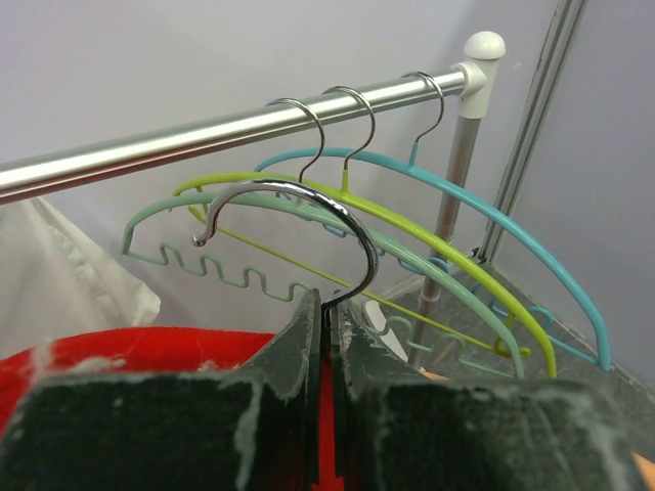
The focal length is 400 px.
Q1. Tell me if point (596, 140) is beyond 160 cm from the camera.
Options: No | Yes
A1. No

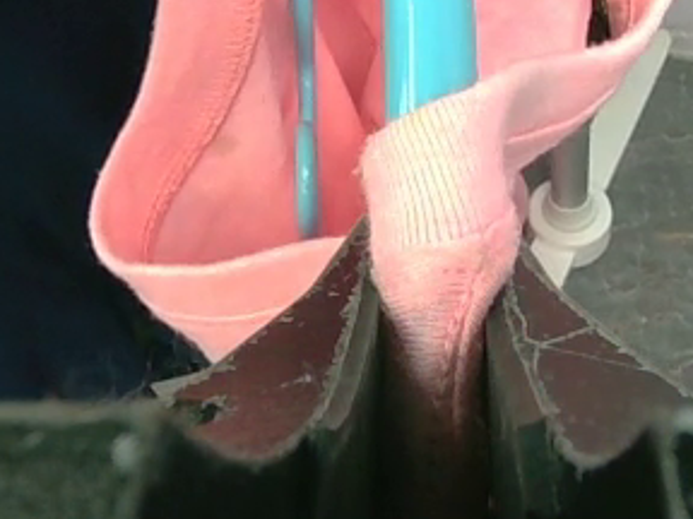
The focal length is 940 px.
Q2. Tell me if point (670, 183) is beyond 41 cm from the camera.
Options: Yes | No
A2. Yes

